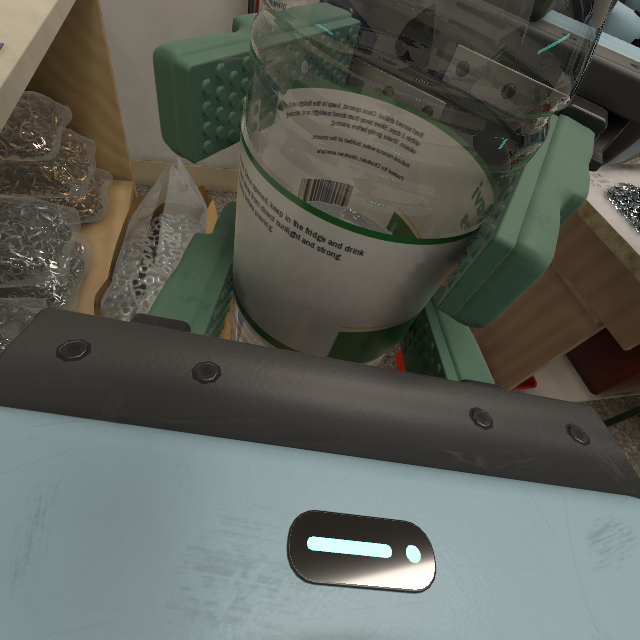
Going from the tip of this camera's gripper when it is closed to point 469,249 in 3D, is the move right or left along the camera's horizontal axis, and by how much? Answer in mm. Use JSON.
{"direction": "right", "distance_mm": 29}

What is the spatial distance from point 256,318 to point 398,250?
4.8 cm

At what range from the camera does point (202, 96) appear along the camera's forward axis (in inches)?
2.86

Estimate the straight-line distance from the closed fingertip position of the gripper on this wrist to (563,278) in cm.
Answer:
84.7

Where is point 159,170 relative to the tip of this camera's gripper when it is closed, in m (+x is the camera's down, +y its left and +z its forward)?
(-0.578, 0.657, 1.312)

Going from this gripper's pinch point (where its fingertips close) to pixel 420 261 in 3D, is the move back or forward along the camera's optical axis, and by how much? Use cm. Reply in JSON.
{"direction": "back", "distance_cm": 7.6}

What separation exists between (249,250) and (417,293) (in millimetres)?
42

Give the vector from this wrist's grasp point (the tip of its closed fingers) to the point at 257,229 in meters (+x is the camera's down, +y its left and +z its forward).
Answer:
(0.011, 0.016, -0.069)

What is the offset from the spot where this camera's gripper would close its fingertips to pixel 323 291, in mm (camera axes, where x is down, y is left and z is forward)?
(25, 1, -69)

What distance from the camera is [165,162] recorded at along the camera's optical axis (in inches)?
56.84

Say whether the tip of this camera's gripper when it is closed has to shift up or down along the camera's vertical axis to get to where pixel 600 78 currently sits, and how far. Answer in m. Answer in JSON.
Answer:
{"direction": "up", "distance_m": 0.036}

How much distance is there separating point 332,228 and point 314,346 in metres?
0.039

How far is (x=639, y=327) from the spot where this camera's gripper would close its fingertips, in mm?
779

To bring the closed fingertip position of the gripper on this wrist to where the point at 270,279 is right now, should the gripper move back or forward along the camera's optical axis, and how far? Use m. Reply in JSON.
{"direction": "back", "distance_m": 0.063}

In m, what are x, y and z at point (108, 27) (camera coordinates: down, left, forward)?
(-0.883, 0.639, 1.082)

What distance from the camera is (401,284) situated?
7.8 cm

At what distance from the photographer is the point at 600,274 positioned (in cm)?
72.3

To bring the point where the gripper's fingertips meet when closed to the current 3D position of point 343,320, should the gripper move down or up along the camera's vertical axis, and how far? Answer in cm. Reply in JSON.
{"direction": "down", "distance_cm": 3.2}

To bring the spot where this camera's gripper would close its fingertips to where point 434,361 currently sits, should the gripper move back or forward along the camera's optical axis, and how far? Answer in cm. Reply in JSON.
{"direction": "back", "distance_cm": 4.9}

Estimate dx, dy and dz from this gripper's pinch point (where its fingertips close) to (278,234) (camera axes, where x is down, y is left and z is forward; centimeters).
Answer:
(1.4, 1.1, -7.4)
